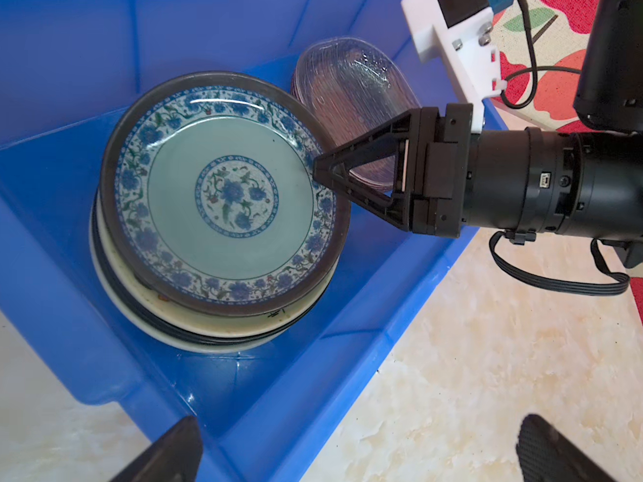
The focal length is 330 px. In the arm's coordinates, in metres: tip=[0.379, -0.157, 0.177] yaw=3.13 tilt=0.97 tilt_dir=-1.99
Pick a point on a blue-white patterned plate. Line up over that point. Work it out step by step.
Blue-white patterned plate: pixel (214, 195)
Going straight down, the gripper lands at: (239, 407)
Gap right in the picture ~ -0.040 m
Gap up in the picture ~ 0.122 m
Picture right, in the arm's axes = (cos(yaw), sin(yaw)) = (cos(3.13), sin(3.13)) = (-1.000, 0.012)
Picture up, in the arm's axes = (-sin(yaw), cos(yaw)) = (-0.012, -1.000)
Move = gap right * picture right + gap up * picture up = -0.040 * (-1.000, 0.012) + 0.122 * (-0.012, -1.000) = (0.039, -0.122) m
Goal = tip + move = (0.379, -0.157) + (0.039, -0.122) = (0.418, -0.279) m
Distance to move = sqrt(0.039**2 + (-0.122)**2) = 0.128 m
Already lined up (within 0.02 m)? 0.128 >= 0.02, so no
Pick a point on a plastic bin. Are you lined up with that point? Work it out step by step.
Plastic bin: pixel (26, 57)
Going straight down, the gripper lands at: (239, 407)
Gap right in the picture ~ -0.136 m
Gap up in the picture ~ 0.152 m
Picture right, in the arm's axes = (cos(yaw), sin(yaw)) = (cos(3.13), sin(3.13)) = (-1.000, 0.012)
Picture up, in the arm's axes = (-sin(yaw), cos(yaw)) = (-0.012, -1.000)
Move = gap right * picture right + gap up * picture up = -0.136 * (-1.000, 0.012) + 0.152 * (-0.012, -1.000) = (0.134, -0.154) m
Goal = tip + move = (0.379, -0.157) + (0.134, -0.154) = (0.513, -0.311) m
Distance to move = sqrt(0.134**2 + (-0.154)**2) = 0.204 m
Lined up (within 0.02 m)? 0.204 >= 0.02, so no
